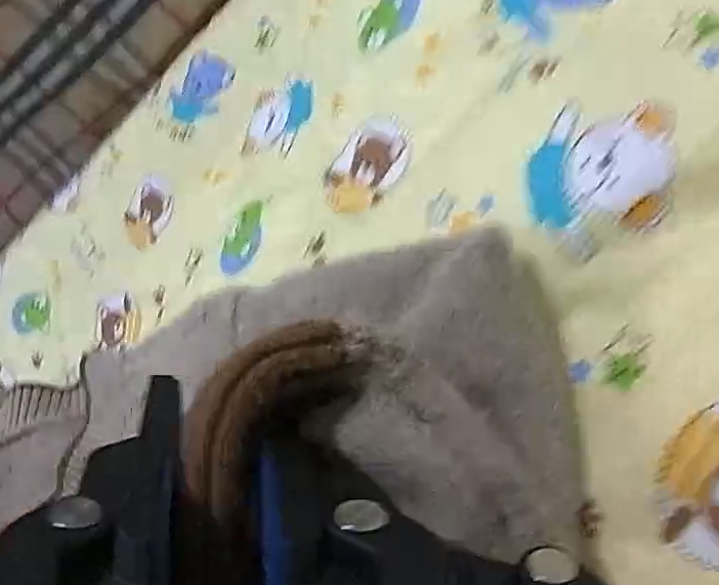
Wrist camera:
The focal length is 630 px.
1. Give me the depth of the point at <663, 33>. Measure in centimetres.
about 11.9 cm
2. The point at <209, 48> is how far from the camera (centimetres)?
about 25.2 cm
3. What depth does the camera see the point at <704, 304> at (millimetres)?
about 104 mm
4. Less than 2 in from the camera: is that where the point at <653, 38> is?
no
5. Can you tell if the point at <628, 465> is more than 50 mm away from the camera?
yes
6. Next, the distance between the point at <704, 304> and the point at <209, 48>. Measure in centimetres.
about 22.2 cm
